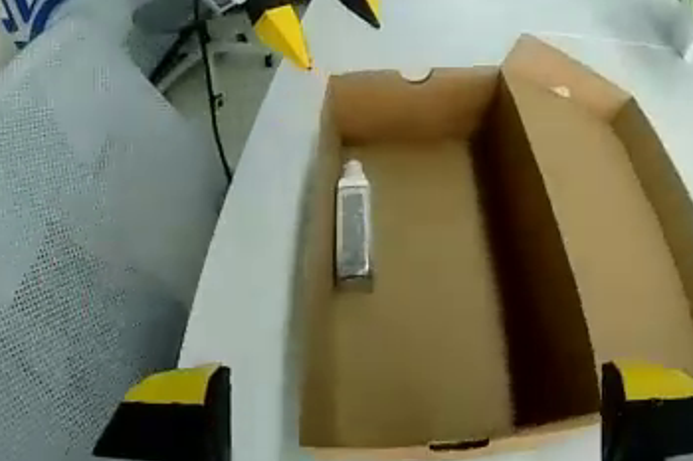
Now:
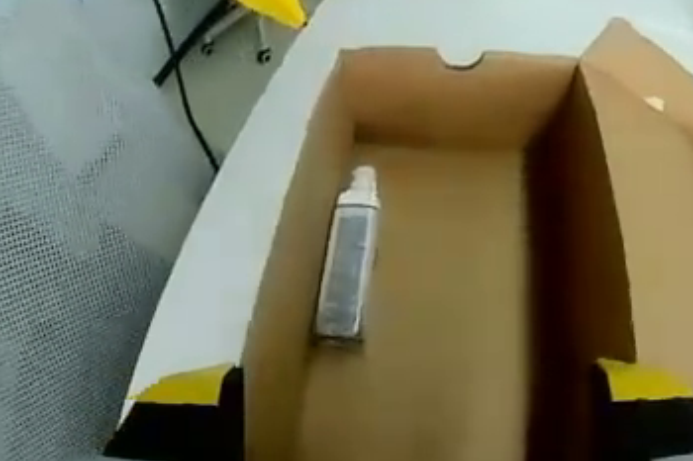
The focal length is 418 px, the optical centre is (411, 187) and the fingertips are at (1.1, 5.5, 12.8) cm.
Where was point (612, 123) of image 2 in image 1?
[531, 115]
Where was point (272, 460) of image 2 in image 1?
[324, 362]
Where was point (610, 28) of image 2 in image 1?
[520, 42]
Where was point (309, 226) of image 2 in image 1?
[323, 204]
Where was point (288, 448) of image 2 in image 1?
[328, 358]
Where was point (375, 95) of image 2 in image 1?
[357, 108]
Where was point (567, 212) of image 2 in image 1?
[506, 176]
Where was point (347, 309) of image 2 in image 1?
[358, 255]
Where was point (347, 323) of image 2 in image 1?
[360, 265]
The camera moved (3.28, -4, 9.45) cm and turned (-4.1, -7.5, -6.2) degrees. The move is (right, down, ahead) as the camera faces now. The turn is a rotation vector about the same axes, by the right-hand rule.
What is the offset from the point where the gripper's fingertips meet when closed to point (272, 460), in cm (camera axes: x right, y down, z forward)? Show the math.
In image 1: (324, 362)
Lens distortion: too large to triangulate
Estimated depth: about 16.0 cm
Right of the camera: about -6.6 cm
Down from the camera: about 13.0 cm
From the fingertips = (right, down, depth) - fingertips = (-6.6, 13.0, 16.0) - (1.1, 5.5, 12.8) = (-7.7, 7.5, 3.2) cm
Would closing now pinch that exact spot? no
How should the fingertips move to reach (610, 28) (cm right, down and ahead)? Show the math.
In image 1: (520, 42)
Lens distortion: too large to triangulate
Estimated depth: about 21.9 cm
Right of the camera: about 12.0 cm
Down from the camera: about -9.6 cm
From the fingertips = (right, down, depth) - fingertips = (12.0, -9.6, 21.9) - (1.1, 5.5, 12.8) = (10.9, -15.1, 9.1) cm
Would closing now pinch that exact spot? no
